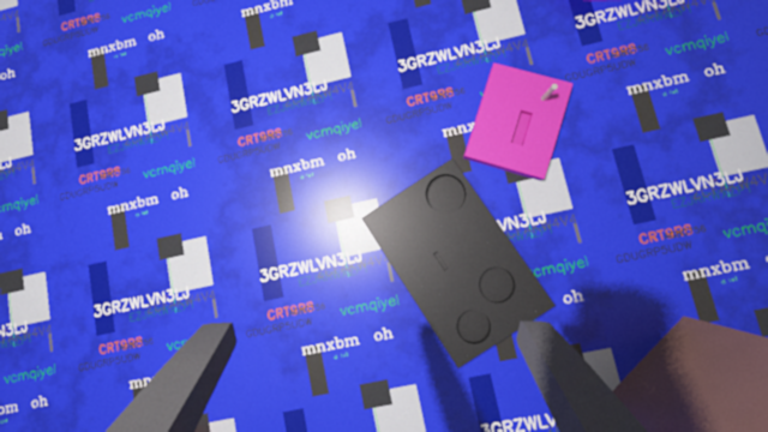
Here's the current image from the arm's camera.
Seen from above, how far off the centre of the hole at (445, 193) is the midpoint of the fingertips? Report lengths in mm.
About 86 millimeters
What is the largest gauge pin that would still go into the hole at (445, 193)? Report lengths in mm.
About 38 millimeters
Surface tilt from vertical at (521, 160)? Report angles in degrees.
About 90°
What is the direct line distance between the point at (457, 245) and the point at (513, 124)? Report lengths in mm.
About 127 millimeters
